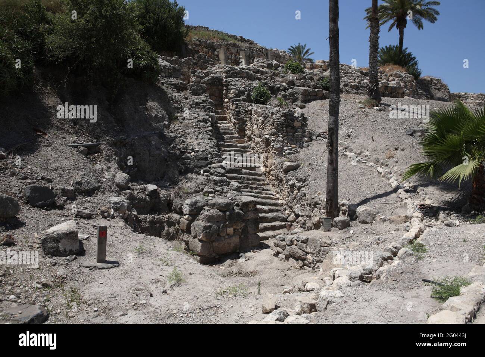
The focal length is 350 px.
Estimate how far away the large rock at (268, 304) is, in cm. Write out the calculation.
Edge pixels: (268, 293), (268, 313)
Physical size ≈ 31.3 cm
Size in the image = 313 − 293 = 20 px
Distance = focal length × physical size / size in the image = 350 × 31.3 / 20 = 547.8 cm
